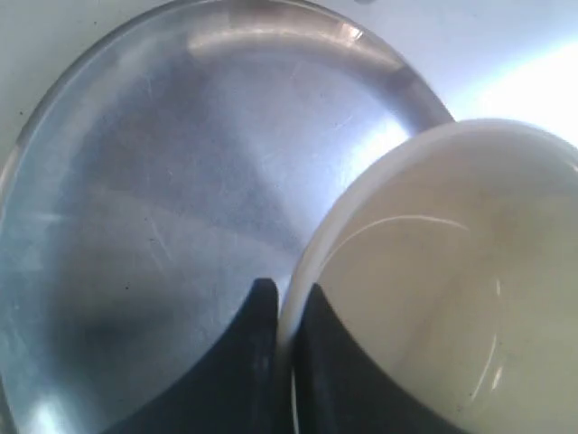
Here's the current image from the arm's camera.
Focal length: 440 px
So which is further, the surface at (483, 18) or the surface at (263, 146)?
the surface at (483, 18)
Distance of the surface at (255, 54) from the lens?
approx. 23 centimeters
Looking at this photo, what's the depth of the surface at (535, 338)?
approx. 16 centimeters
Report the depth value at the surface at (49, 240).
approx. 16 centimeters
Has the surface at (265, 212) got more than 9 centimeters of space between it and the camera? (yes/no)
yes
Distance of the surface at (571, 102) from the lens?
approx. 42 centimeters
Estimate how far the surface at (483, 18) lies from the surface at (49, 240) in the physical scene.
approx. 36 centimeters
